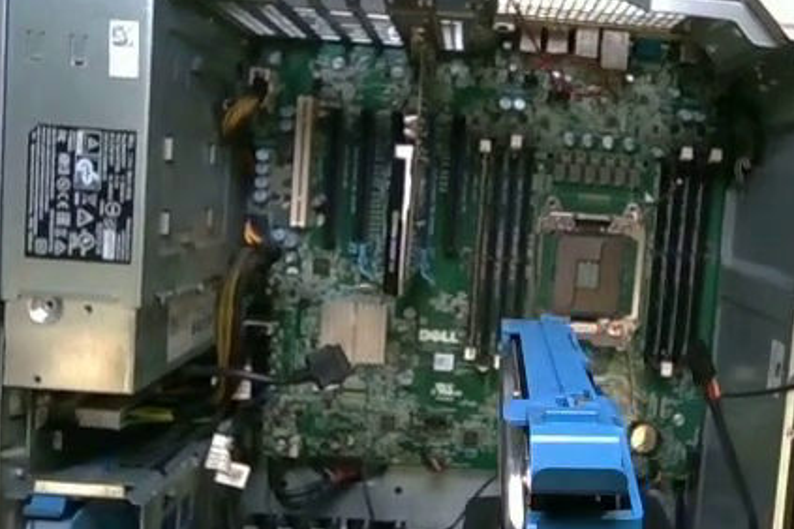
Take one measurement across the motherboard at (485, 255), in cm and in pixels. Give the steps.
True size ≈ 29.2 cm
Endpoints: (478, 468), (493, 50)
Apparent size = √((493 − 478)² + (468 − 50)²) = 418 px
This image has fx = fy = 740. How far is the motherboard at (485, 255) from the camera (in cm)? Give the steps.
Distance from the camera = focal length × true size / apparent size = 740 × 29.2 / 418 = 51.7 cm
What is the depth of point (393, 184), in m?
0.437
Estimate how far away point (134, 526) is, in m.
0.443
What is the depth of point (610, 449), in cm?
11.9
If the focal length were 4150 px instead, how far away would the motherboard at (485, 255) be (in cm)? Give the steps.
Distance from the camera = focal length × true size / apparent size = 4150 × 29.2 / 418 = 289.9 cm
